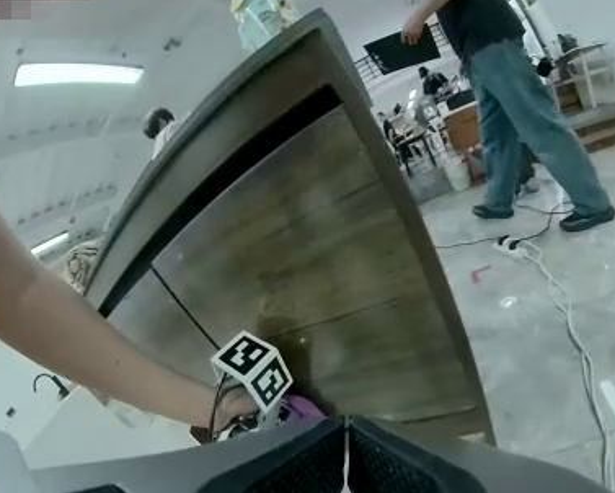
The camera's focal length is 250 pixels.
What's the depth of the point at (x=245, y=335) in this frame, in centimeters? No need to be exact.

The point at (x=245, y=335) sits about 33 cm away.

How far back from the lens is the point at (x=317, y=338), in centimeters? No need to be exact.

That's 33 cm.

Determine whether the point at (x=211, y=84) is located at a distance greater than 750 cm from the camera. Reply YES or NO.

NO

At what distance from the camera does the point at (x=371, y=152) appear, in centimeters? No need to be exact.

About 22 cm from the camera.

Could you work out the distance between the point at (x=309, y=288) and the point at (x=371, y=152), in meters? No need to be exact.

They're about 0.17 m apart.

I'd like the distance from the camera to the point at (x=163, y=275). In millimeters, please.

384 mm from the camera.

